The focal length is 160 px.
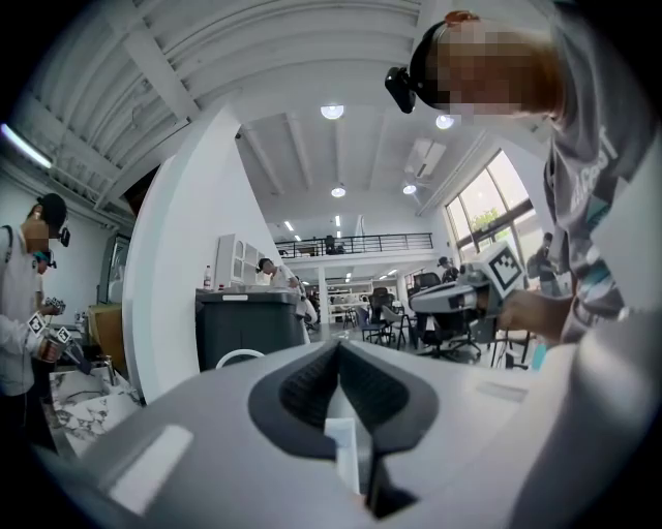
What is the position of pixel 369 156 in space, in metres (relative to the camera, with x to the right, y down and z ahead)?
(1.273, -3.875, 4.902)

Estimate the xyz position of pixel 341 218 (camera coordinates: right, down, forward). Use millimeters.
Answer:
(327, -1979, 6617)

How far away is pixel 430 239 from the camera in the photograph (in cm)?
627.9

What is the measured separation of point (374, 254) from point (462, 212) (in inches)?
149.99

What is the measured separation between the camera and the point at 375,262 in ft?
20.029

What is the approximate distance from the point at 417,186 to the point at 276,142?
18.384ft

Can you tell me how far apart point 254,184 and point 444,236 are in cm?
798.7

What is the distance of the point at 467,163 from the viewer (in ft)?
11.316

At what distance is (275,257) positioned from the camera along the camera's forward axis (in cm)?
382.5

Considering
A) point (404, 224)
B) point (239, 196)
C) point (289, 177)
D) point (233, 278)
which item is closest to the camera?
point (233, 278)

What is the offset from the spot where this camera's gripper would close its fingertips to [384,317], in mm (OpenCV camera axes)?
(924, 954, 2651)

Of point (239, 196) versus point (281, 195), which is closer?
point (239, 196)

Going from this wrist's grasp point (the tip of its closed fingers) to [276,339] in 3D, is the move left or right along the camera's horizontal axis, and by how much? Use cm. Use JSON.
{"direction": "left", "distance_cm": 29.6}

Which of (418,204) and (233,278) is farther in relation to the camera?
(418,204)

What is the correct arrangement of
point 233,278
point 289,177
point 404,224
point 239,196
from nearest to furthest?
1. point 233,278
2. point 239,196
3. point 289,177
4. point 404,224

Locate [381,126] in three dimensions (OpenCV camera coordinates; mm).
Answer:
(1433, -4225, 3767)

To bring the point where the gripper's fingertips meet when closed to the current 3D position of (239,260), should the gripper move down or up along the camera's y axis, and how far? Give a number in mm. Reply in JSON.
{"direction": "up", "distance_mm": 97}

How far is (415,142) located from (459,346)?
5.303 metres

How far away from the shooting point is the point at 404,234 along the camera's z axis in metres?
6.335

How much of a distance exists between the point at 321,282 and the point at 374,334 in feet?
10.420

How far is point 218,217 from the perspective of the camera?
72.21 inches

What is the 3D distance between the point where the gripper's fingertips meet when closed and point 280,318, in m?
0.740

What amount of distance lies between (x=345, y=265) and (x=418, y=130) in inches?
208.78

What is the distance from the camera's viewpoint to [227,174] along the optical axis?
1917mm

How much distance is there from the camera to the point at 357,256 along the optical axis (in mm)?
6151

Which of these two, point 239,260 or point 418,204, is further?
point 418,204

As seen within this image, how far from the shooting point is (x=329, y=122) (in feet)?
12.503
